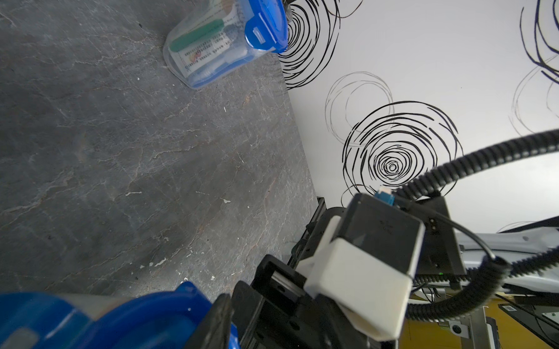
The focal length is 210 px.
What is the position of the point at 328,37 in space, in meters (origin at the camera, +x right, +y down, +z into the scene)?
(0.142, -0.374, 0.626)

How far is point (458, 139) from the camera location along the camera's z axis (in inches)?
22.60

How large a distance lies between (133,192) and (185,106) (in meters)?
0.135

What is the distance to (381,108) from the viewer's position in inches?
24.43

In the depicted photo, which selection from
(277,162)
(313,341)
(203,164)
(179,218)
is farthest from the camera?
(277,162)

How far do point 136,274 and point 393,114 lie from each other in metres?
0.671

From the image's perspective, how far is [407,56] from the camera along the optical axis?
1.866ft

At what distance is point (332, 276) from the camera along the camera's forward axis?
77 mm

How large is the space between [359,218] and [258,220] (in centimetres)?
31.6

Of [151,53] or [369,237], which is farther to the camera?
[151,53]

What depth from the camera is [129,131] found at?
0.215 meters

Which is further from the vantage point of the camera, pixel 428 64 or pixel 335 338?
pixel 428 64

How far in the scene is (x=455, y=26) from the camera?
52.2cm

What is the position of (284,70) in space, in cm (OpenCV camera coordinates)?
(1.3, -31.7, 69.7)

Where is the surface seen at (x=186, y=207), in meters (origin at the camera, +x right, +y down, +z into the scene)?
(-0.117, 0.040, 0.259)

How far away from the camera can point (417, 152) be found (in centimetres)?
61.7

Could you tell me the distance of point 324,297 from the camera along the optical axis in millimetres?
82

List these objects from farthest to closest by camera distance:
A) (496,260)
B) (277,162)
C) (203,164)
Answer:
1. (277,162)
2. (203,164)
3. (496,260)

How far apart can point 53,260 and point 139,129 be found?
5.17 inches

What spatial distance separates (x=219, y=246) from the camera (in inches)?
11.51

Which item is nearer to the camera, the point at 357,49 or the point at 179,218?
the point at 179,218

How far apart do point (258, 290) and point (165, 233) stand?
5.32 inches

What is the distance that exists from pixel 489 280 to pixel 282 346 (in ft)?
0.438
